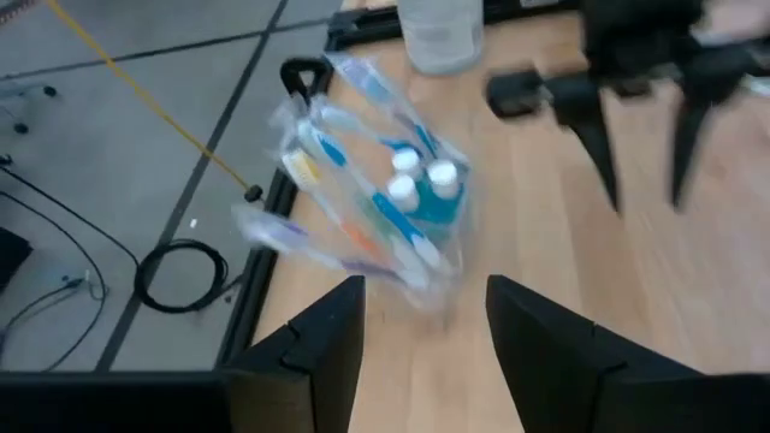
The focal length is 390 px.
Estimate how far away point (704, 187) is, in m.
0.353
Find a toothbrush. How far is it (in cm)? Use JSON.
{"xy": [319, 143], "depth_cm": 25.3}
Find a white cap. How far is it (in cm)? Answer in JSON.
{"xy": [402, 188], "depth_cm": 31.3}
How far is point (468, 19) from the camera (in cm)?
47.4
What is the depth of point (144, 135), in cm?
224.6
